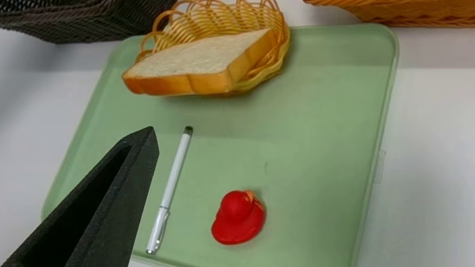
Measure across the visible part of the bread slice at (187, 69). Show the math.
Actual size ≈ 13.3 cm
Edges: (123, 79), (261, 58)
Apparent size = √((261 − 123)² + (79 − 58)²) = 140 px
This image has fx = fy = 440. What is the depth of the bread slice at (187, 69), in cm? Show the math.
Distance from the camera = focal length × actual size ÷ apparent size = 440 × 13.3 ÷ 140 = 41.8 cm
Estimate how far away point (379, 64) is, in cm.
41.2
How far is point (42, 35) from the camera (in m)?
0.598
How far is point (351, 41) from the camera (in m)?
0.435
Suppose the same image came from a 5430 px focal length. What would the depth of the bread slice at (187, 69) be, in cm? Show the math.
Distance from the camera = focal length × actual size ÷ apparent size = 5430 × 13.3 ÷ 140 = 515.9 cm
